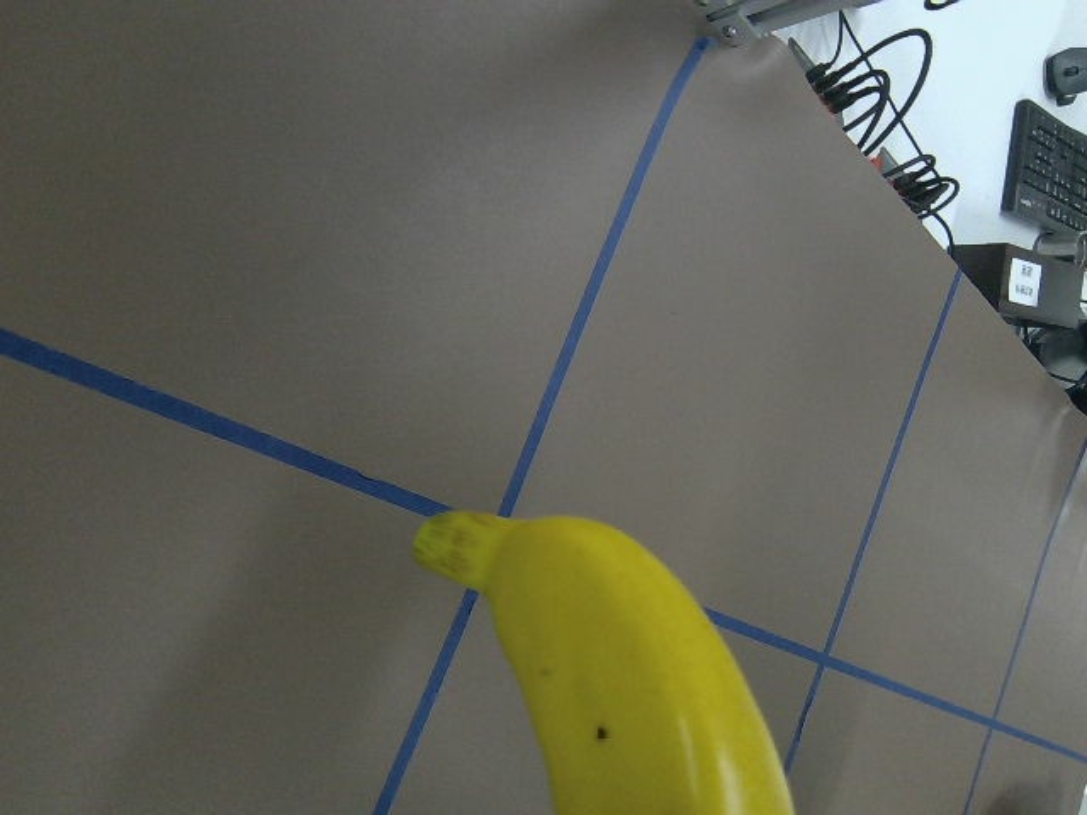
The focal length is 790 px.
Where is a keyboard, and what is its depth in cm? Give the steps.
Pixel: (1047, 151)
Edges: (1044, 109), (1044, 228)
Size in pixels = 228 - 109 = 119 px
True size ≈ 15.5 cm
Depth = focal length · true size / size in pixels = 790 · 15.5 / 119 = 102.9 cm
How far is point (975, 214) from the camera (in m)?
0.981
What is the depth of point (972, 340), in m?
0.801
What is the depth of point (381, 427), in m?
0.432
